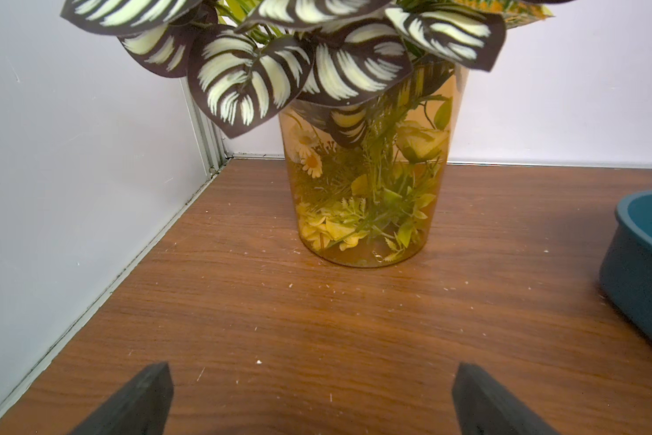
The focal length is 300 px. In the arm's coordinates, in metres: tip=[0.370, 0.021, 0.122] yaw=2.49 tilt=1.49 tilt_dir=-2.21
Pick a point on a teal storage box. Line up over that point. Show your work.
Teal storage box: pixel (638, 281)
Going straight down, the gripper lands: below the picture
Offset right in the picture ≈ 0.223 m
Offset up in the picture ≈ 0.091 m
Picture right, in the arm's axes = (cos(yaw), sin(yaw)) = (cos(2.49), sin(2.49)) = (-0.795, 0.606)
Picture up, in the arm's axes = (-sin(yaw), cos(yaw)) = (-0.606, -0.795)
Move = offset right × picture right + offset up × picture up = 0.223 × (-0.795, 0.606) + 0.091 × (-0.606, -0.795) = (-0.232, 0.063) m
Goal = tip + move = (0.370, 0.021) + (-0.232, 0.063) = (0.138, 0.084) m
Distance to move = √((-0.232)² + 0.063²) = 0.240 m
Lined up already (within 0.02 m)? 0.240 ≥ 0.02, so no
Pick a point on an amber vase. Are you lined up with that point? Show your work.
Amber vase: pixel (365, 154)
Going straight down, the gripper lands: below the picture
Offset right in the picture ≈ 0.046 m
Offset up in the picture ≈ 0.159 m
Picture right, in the arm's axes = (cos(yaw), sin(yaw)) = (cos(2.49), sin(2.49)) = (-0.795, 0.606)
Picture up, in the arm's axes = (-sin(yaw), cos(yaw)) = (-0.606, -0.795)
Move = offset right × picture right + offset up × picture up = 0.046 × (-0.795, 0.606) + 0.159 × (-0.606, -0.795) = (-0.133, -0.099) m
Goal = tip + move = (0.370, 0.021) + (-0.133, -0.099) = (0.237, -0.078) m
Distance to move = √((-0.133)² + (-0.099)²) = 0.166 m
Lined up (within 0.02 m)? 0.166 ≥ 0.02, so no
